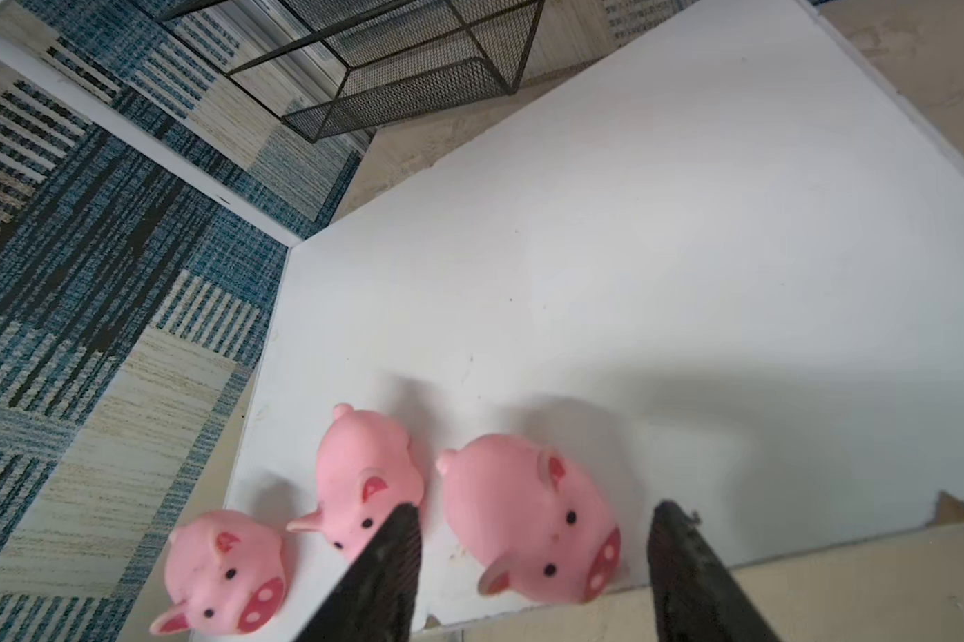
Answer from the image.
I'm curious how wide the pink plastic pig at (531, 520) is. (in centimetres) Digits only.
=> 3.6
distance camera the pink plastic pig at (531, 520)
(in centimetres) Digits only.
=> 11.2
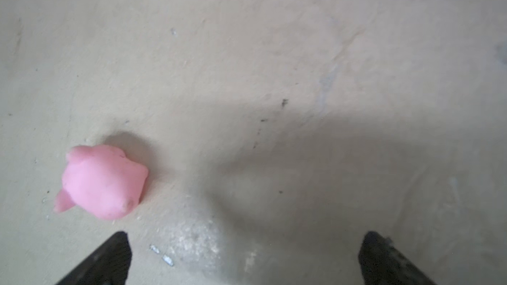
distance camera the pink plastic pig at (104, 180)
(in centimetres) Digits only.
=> 12.0
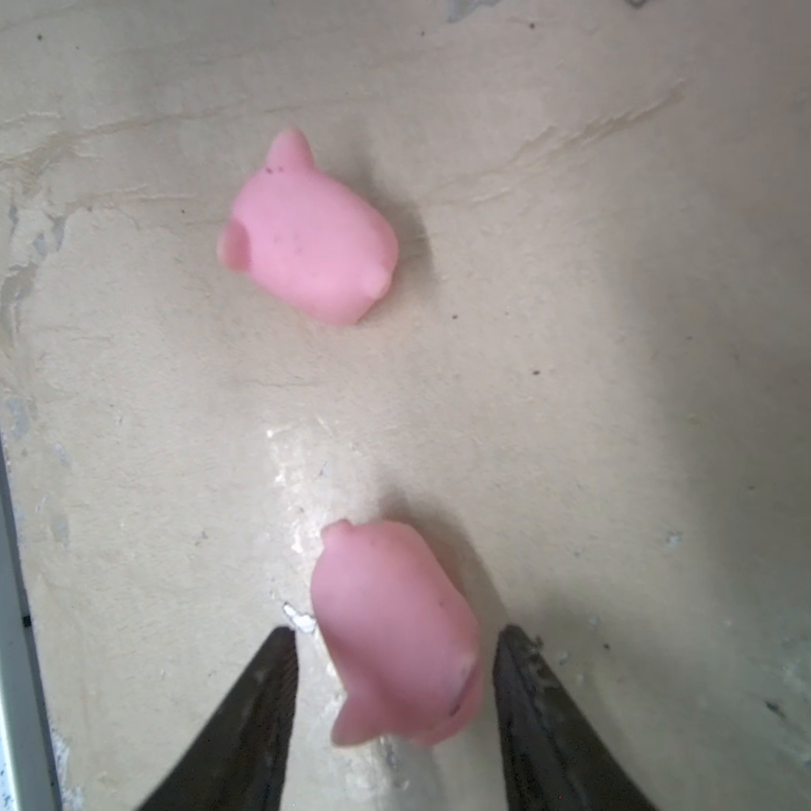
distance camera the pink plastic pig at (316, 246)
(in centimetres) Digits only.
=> 10.3
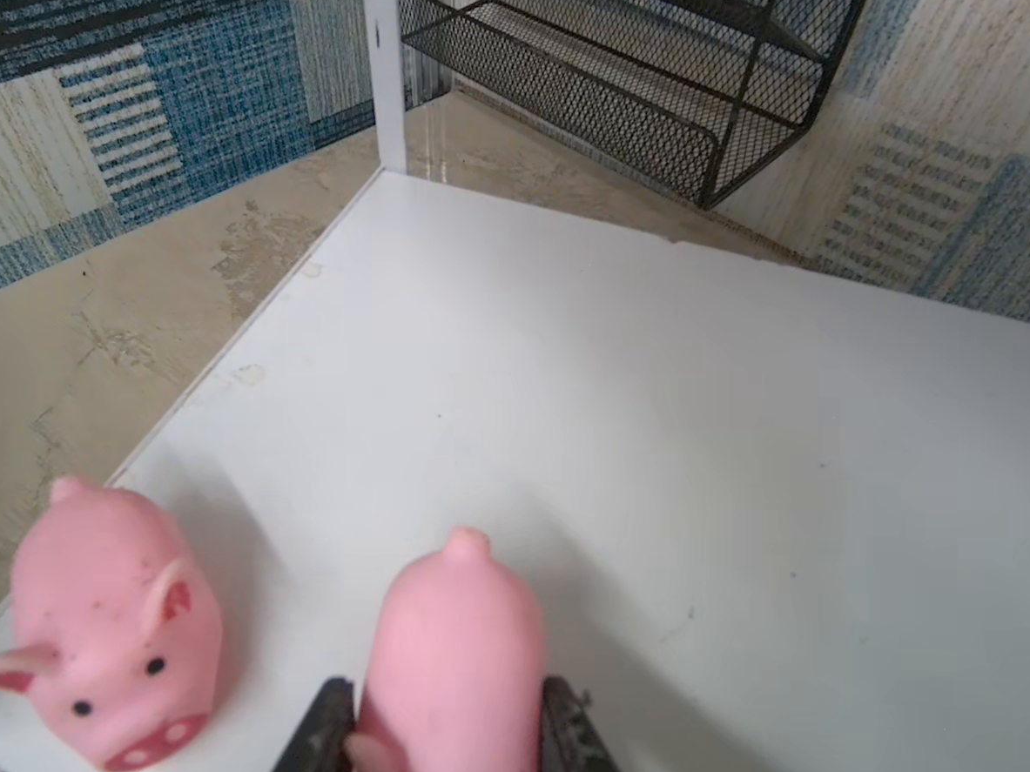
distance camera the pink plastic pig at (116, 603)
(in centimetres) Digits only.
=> 9.8
